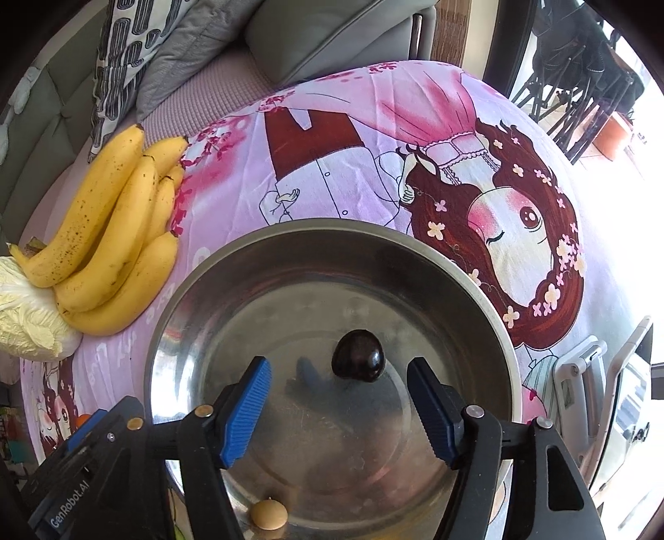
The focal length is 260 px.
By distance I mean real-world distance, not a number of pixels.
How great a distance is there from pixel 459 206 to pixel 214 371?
0.21 metres

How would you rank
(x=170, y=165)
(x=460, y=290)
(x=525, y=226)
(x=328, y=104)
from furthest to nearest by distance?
(x=328, y=104)
(x=170, y=165)
(x=525, y=226)
(x=460, y=290)

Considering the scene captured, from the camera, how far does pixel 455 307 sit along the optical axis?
130 millimetres

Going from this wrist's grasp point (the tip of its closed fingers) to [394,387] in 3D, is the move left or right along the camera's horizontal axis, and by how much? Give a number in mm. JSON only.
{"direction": "right", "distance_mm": 34}

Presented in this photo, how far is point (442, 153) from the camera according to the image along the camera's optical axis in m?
0.18

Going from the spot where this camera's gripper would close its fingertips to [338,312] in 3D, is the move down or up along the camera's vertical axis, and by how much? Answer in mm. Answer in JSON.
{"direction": "up", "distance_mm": 24}

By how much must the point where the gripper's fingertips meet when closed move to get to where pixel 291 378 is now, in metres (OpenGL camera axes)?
(-0.030, -0.018, -0.027)

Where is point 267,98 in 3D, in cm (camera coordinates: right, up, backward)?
(-8.5, 23.9, -23.7)

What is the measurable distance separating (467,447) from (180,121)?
444 mm

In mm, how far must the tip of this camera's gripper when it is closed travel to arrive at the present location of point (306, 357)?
35

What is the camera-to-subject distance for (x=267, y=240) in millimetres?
143

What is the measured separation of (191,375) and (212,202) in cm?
14.8

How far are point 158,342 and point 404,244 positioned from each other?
0.17 m

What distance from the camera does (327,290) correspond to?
0.533ft

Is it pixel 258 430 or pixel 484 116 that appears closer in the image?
pixel 258 430

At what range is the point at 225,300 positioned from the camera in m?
0.16

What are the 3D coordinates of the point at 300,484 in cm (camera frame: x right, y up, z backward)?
(-2.5, -13.1, -13.7)

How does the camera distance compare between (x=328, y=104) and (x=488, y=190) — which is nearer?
(x=488, y=190)

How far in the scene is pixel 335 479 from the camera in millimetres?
136

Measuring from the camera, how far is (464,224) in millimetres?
157

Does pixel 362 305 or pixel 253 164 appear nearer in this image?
pixel 362 305

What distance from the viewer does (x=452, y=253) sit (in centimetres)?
15.4

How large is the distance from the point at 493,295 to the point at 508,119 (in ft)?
0.67

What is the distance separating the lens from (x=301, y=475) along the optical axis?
139 millimetres

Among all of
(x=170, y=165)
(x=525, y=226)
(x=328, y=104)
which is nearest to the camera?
(x=525, y=226)

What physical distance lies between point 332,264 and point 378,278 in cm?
3.0

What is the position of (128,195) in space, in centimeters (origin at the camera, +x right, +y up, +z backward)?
(-16.2, 7.6, -13.7)
